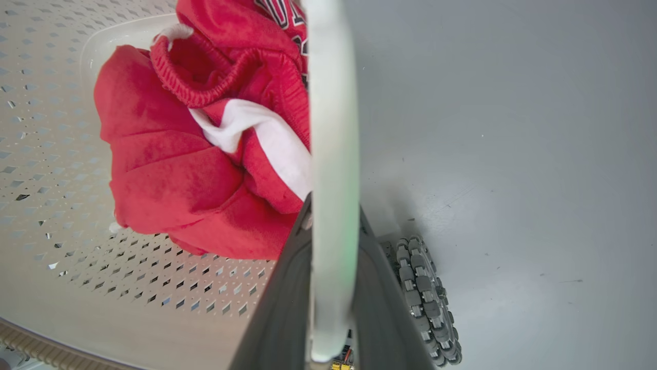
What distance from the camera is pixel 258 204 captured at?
16.6 cm

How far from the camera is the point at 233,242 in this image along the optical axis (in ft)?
0.525

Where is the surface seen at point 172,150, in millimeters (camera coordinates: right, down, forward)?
(-91, -19, 149)

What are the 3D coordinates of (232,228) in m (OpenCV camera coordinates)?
(-0.056, 0.028, 0.152)

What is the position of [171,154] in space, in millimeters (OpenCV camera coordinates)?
(-91, -16, 149)

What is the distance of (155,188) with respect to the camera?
0.145m

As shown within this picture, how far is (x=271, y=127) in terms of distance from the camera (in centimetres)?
15.2

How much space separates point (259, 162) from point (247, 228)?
0.041 metres

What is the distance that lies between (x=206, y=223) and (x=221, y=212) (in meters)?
0.013

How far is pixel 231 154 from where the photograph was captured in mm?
158

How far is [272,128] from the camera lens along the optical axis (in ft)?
0.499

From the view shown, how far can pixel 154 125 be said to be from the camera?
0.487 feet

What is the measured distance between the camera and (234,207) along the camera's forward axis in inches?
6.05

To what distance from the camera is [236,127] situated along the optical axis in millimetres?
149
